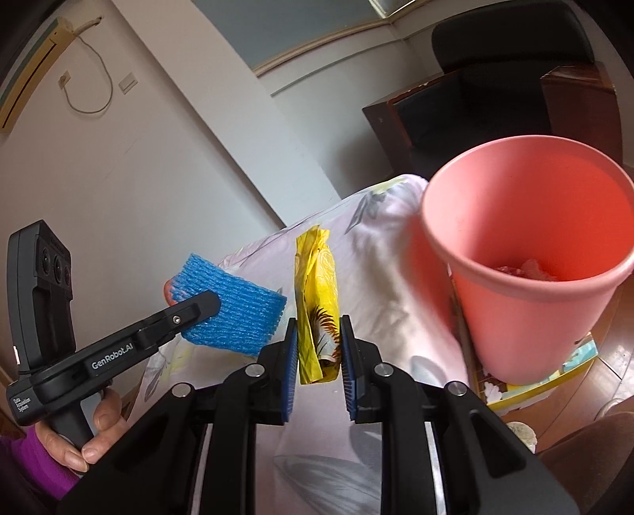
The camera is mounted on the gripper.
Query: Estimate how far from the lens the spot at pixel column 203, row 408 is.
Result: About 63 millimetres.
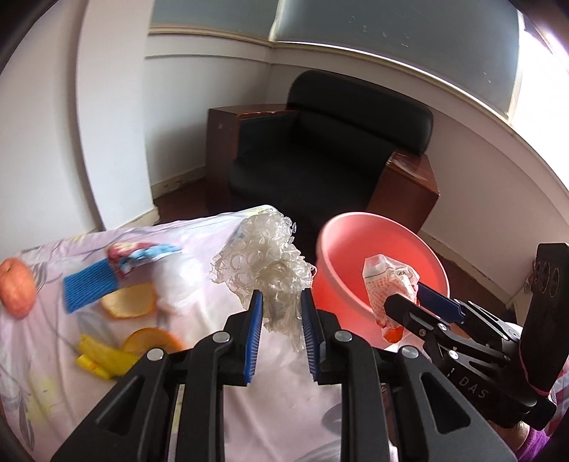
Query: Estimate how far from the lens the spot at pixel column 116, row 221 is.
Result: About 772 millimetres.
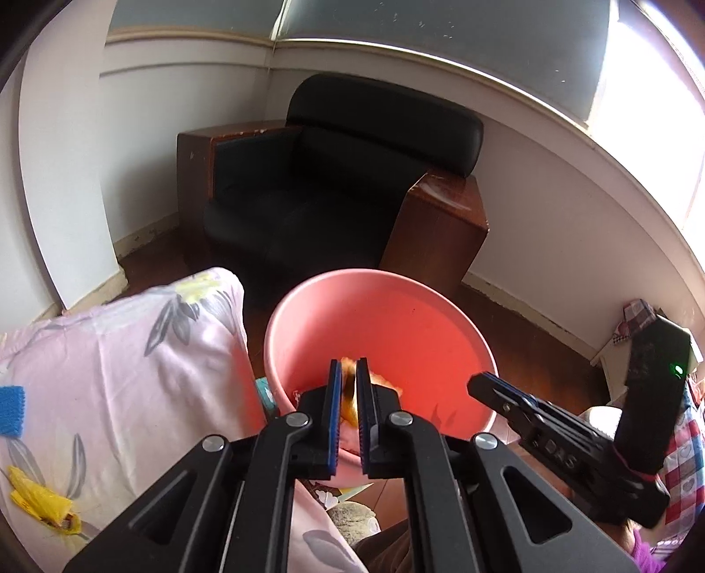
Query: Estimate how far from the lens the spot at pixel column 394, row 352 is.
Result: About 359 millimetres.
